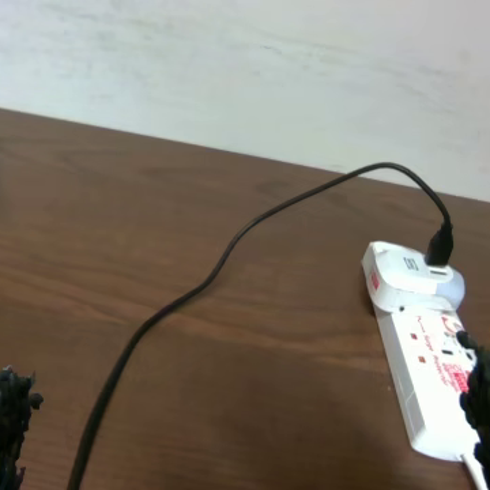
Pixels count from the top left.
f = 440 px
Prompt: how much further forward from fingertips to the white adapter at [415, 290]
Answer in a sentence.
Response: Only counting the approach direction, the white adapter at [415, 290] is forward of the fingertip plane by 21.4 cm.

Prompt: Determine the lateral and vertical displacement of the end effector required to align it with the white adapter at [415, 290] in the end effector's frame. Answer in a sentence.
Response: The alignment correction needed for the white adapter at [415, 290] in the gripper's own frame is 13.4 cm to the right and 9.8 cm down.

